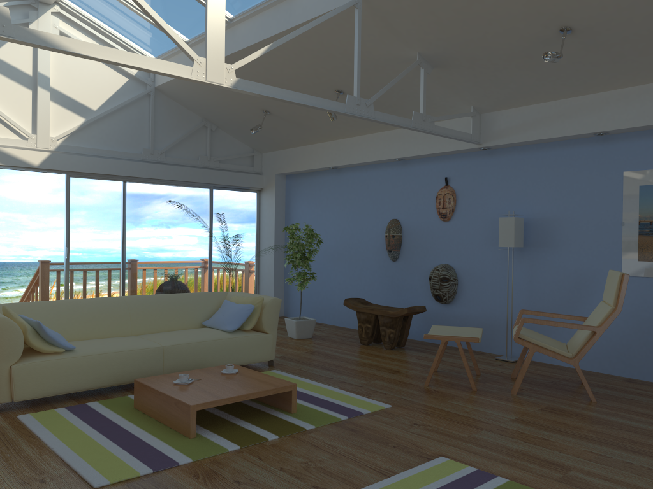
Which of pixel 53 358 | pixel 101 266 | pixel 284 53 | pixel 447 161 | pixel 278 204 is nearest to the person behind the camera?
pixel 53 358

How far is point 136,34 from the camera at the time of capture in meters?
7.13

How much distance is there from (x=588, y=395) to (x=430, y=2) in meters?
3.39

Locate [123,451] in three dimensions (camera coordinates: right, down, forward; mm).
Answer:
(-1117, 1138, 3111)

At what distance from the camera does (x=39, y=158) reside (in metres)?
6.71

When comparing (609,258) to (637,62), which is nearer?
(637,62)

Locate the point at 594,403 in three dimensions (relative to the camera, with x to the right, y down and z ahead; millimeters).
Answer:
(1991, 1189, 4209)

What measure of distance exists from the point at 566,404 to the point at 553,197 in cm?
222

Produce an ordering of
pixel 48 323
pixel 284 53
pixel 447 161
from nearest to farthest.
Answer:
pixel 48 323 → pixel 284 53 → pixel 447 161

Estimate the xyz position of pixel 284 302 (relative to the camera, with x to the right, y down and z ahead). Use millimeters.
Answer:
(-649, 906, 8782)

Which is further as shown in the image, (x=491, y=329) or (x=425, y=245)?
(x=425, y=245)

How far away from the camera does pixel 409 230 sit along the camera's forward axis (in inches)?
273

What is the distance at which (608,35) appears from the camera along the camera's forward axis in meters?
4.37

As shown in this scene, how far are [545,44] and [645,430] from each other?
3.04m

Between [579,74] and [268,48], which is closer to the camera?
[268,48]

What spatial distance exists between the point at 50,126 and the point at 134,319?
3.26 metres

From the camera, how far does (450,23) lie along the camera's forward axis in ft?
15.6

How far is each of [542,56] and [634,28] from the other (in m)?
0.67

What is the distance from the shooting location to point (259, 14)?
19.2 feet

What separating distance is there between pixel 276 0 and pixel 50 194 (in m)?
9.35

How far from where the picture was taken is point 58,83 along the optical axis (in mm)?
6932

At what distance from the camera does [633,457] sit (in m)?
3.16

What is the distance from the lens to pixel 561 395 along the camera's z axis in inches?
174
